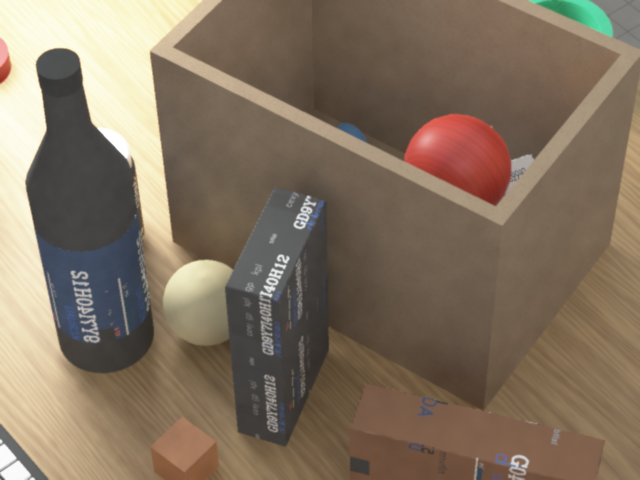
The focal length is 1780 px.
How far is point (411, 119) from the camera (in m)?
1.488
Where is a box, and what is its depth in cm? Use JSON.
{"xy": [279, 315], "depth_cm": 121.3}
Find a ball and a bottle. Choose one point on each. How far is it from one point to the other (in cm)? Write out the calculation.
Ball: at (198, 302), depth ≈ 135.3 cm
Bottle: at (87, 228), depth ≈ 125.1 cm
Gap in the image plane ≈ 9.0 cm
Depth gap = 135.3 - 125.1 = 10.2 cm
Distance = √(gap in the image plane² + depth gap²) = √(9.0² + 10.2²) = 13.6 cm
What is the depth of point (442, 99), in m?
1.446
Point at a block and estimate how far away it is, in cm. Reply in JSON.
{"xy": [184, 453], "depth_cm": 129.6}
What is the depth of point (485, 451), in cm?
123.6
